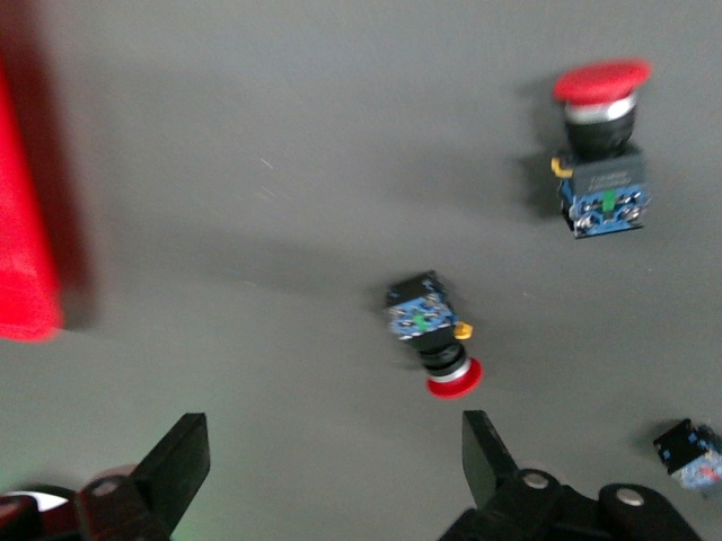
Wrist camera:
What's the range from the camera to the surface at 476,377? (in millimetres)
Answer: 286 millimetres.
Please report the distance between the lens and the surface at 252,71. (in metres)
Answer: 0.234 metres.
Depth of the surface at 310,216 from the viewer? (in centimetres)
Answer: 27.2 centimetres.
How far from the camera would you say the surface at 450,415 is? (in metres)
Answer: 0.340 metres.
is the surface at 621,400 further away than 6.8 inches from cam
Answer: Yes.
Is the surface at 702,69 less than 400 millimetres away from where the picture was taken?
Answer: Yes.
